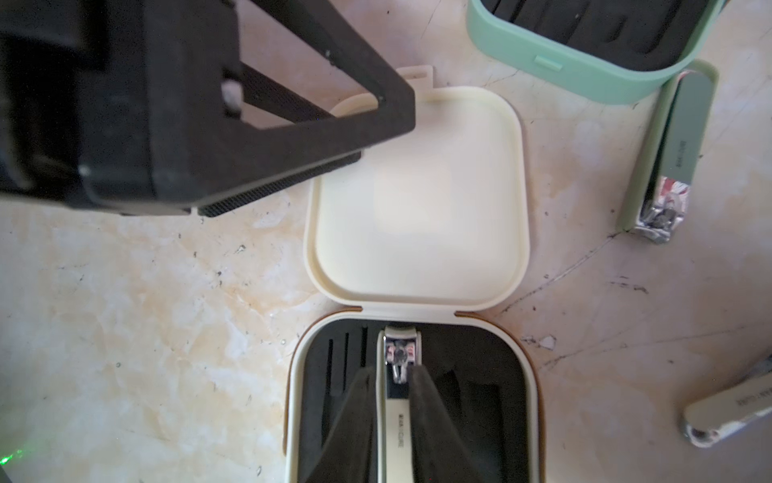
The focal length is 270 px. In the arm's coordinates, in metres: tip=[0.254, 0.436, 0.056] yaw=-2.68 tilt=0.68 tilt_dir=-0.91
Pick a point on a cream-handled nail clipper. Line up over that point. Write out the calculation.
Cream-handled nail clipper: at (397, 417)
Spot straight below the gripper: (394, 375)
Gap right in the image: about 0.001 m
Gap up in the image: about -0.016 m
Image right, in the arm's axes = (cos(yaw), sin(yaw)) = (cos(-2.68), sin(-2.68)) = (-0.895, -0.445)
Image up, in the arm's axes = (-sin(yaw), cos(yaw)) = (0.445, -0.895)
Move = gap right * image right + gap up * image up = 0.001 * (-0.895, -0.445) + (-0.016) * (0.445, -0.895) = (-0.008, 0.014) m
Target = tip + move = (0.254, 0.436) + (-0.008, 0.014) = (0.246, 0.450) m
Distance to move = sqrt((-0.008)^2 + 0.014^2) = 0.016 m
Lined up before the move (within 0.02 m)? 0.016 < 0.02, so yes
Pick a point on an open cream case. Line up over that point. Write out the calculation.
Open cream case: at (292, 397)
Spot straight below the gripper: (394, 375)
Gap right in the image: about -0.049 m
Gap up in the image: about -0.013 m
Image right, in the arm's axes = (cos(yaw), sin(yaw)) = (cos(-2.68), sin(-2.68)) = (-0.895, -0.445)
Image up, in the arm's axes = (-sin(yaw), cos(yaw)) = (0.445, -0.895)
Move = gap right * image right + gap up * image up = -0.049 * (-0.895, -0.445) + (-0.013) * (0.445, -0.895) = (0.038, 0.033) m
Target = tip + move = (0.254, 0.436) + (0.038, 0.033) = (0.292, 0.469) m
Distance to move = sqrt(0.038^2 + 0.033^2) = 0.050 m
Lined up before the move (within 0.02 m)? 0.050 >= 0.02, so no
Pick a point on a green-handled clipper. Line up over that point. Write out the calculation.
Green-handled clipper: at (676, 159)
Spot straight below the gripper: (394, 375)
Gap right in the image: about 0.125 m
Gap up in the image: about 0.088 m
Image right, in the arm's axes = (cos(yaw), sin(yaw)) = (cos(-2.68), sin(-2.68)) = (-0.895, -0.445)
Image up, in the arm's axes = (-sin(yaw), cos(yaw)) = (0.445, -0.895)
Move = gap right * image right + gap up * image up = 0.125 * (-0.895, -0.445) + 0.088 * (0.445, -0.895) = (-0.073, -0.134) m
Target = tip + move = (0.254, 0.436) + (-0.073, -0.134) = (0.181, 0.302) m
Distance to move = sqrt((-0.073)^2 + (-0.134)^2) = 0.153 m
Lined up before the move (within 0.02 m)? 0.153 >= 0.02, so no
